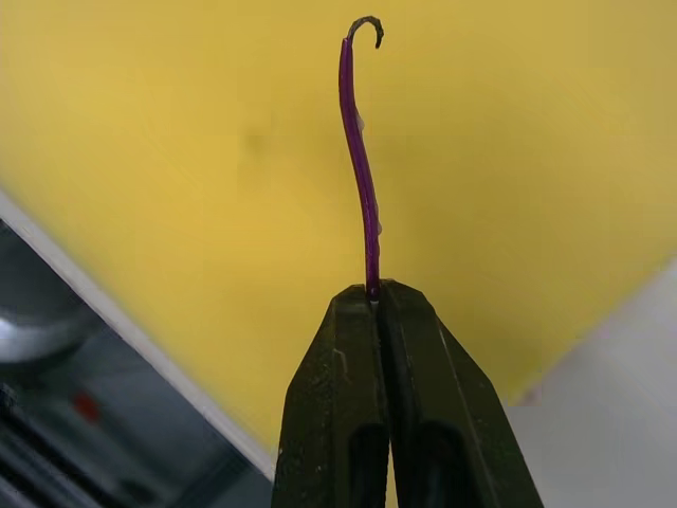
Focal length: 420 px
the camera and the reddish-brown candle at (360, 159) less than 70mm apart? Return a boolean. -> false
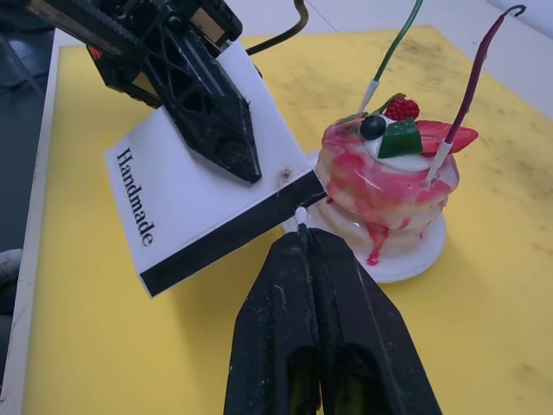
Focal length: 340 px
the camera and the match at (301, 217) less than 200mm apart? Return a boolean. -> true
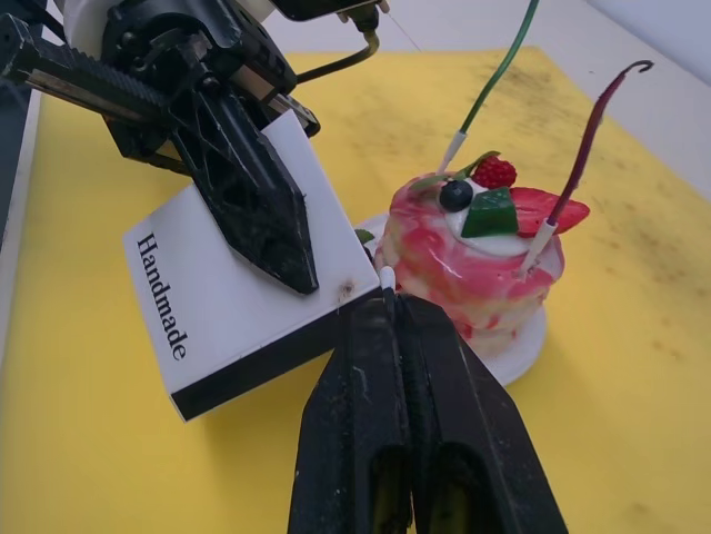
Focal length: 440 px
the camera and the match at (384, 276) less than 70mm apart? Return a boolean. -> false
